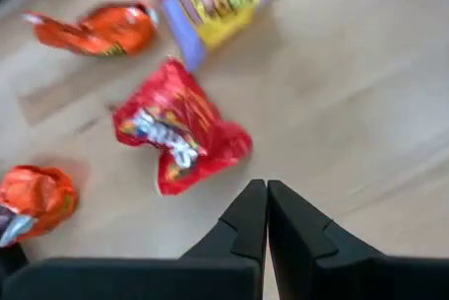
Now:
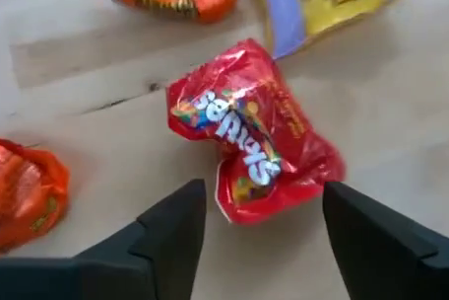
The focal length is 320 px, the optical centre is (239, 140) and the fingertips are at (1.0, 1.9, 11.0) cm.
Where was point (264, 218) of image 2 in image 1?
[192, 187]
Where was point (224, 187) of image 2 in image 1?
[163, 173]
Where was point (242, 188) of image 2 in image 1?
[174, 172]
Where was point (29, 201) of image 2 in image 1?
[52, 199]
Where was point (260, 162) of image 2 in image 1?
[183, 151]
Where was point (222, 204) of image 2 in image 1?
[159, 186]
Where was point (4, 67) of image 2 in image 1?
[16, 114]
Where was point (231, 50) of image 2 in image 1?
[155, 73]
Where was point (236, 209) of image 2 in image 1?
[173, 185]
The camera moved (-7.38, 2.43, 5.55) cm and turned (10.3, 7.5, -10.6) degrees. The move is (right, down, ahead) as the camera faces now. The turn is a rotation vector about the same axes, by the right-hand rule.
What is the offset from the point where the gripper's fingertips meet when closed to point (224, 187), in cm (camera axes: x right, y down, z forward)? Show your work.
In image 1: (163, 173)
Lens distortion: small
With the camera's turn undone = (163, 173) rotated by (-10.3, -7.5, 10.6) degrees = (103, 215)
Disparity in x = 103 - 224 = -121 px
Pixels from centre = 103 - 239 = -136 px
Depth = (focal length × move right - pixels from centre × move ahead) / disparity = (320 × (-7.38) - (-136) × 5.55) / (-121) = (-2361.6 - (-754.8)) / (-121) = -1606.8 / (-121) = 13.3 cm
Right of the camera = (x - centre x) × depth / focal length = (224 - 239) × 13.3 / 320 = -0.6 cm
Down from the camera = (y - centre y) × depth / focal length = (187 - 140) × 13.3 / 320 = 2.0 cm
Offset = (right, down, depth) - fingertips = (-0.6, 2.0, 13.3) - (1.0, 1.9, 11.0) = (-1.6, 0.1, 2.3) cm
Between the fingers? no
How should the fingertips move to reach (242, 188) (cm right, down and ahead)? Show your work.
In image 1: (174, 172)
Lens distortion: small
With the camera's turn undone = (174, 172) rotated by (-10.3, -7.5, 10.6) degrees = (115, 216)
Disparity in x = 115 - 242 = -127 px
Pixels from centre = 115 - 239 = -124 px
Depth = (focal length × move right - pixels from centre × move ahead) / disparity = (320 × (-7.38) - (-124) × 5.55) / (-127) = (-2361.6 - (-688.2)) / (-127) = -1673.4 / (-127) = 13.2 cm
Right of the camera = (x - centre x) × depth / focal length = (242 - 239) × 13.2 / 320 = 0.1 cm
Down from the camera = (y - centre y) × depth / focal length = (188 - 140) × 13.2 / 320 = 2.0 cm
Offset = (right, down, depth) - fingertips = (0.1, 2.0, 13.2) - (1.0, 1.9, 11.0) = (-0.9, 0.1, 2.2) cm
Between the fingers? no
